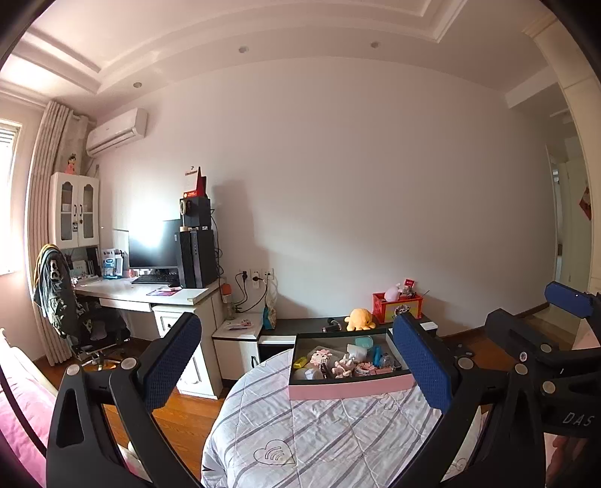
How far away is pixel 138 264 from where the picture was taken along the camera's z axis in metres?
1.551

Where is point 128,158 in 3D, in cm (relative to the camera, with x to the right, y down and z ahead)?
(-161.7, -86.1, 169.0)

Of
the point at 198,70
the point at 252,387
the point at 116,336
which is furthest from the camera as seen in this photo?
the point at 198,70

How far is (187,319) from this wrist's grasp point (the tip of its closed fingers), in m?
0.061

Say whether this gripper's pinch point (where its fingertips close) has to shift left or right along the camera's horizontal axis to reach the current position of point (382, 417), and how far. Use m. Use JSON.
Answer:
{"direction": "right", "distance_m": 0.171}

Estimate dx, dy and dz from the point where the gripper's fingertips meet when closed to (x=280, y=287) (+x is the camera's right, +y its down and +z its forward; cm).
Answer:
(-11.1, 26.3, 154.7)

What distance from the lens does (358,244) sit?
1.638 meters

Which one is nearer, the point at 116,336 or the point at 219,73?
the point at 116,336

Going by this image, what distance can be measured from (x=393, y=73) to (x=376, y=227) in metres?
1.483

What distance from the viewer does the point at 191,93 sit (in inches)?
63.81

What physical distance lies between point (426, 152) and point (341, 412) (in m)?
1.912

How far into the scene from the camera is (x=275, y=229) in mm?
1658

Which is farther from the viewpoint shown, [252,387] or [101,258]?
[101,258]

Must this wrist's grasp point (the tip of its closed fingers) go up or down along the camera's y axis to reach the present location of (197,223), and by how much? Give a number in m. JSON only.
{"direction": "up", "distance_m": 0.187}

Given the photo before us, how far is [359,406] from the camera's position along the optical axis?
15.20 inches

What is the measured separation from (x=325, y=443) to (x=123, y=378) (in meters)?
0.395

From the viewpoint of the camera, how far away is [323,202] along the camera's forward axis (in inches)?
64.40

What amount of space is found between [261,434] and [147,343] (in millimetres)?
2087

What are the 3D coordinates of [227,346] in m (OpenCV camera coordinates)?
(-0.427, 0.627, 1.319)

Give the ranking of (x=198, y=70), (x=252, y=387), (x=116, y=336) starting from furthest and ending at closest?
(x=198, y=70) > (x=116, y=336) > (x=252, y=387)

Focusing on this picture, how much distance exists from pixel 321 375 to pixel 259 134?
5.509ft

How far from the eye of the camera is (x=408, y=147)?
1.583m

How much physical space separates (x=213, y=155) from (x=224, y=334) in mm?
1335

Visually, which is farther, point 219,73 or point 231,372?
point 219,73

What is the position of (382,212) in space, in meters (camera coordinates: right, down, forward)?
(0.650, -0.258, 1.620)

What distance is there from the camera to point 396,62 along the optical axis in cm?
151.1

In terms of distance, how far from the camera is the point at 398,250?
64.09 inches
